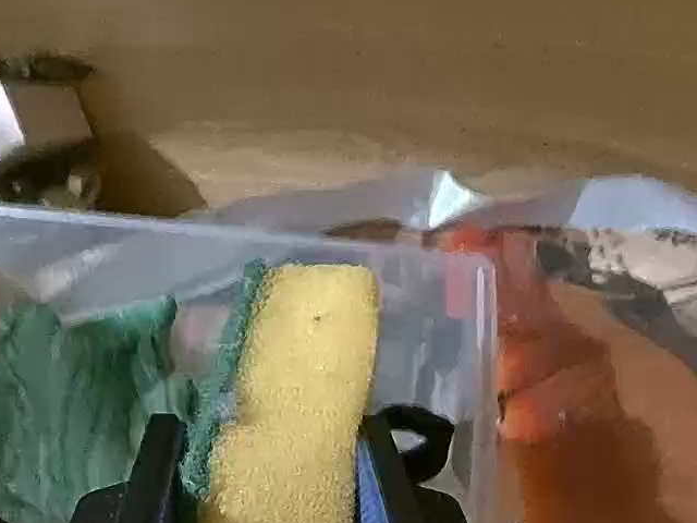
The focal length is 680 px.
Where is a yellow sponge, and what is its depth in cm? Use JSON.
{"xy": [277, 508], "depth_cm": 10.1}
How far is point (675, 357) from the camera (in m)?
0.263
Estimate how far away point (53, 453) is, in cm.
15.5
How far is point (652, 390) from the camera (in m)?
0.248
